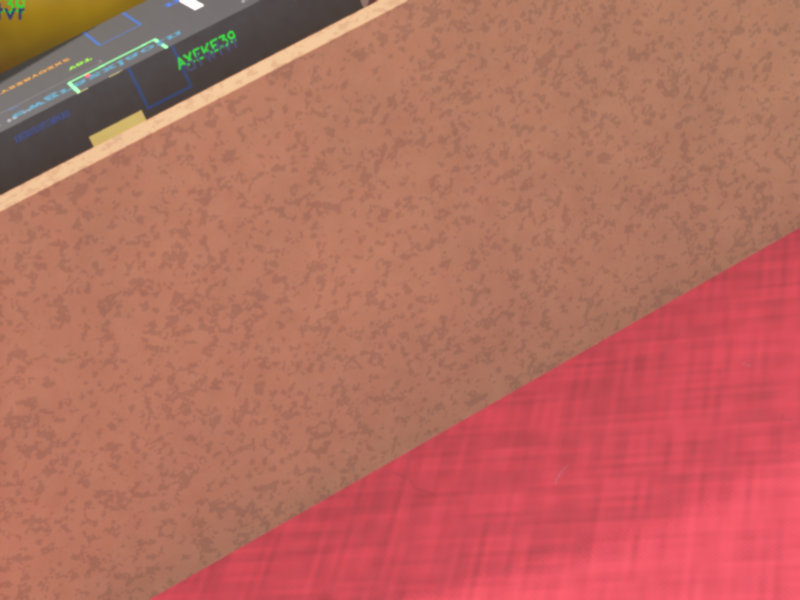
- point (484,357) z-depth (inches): 18.2
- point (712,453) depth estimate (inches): 17.0
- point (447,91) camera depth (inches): 16.4
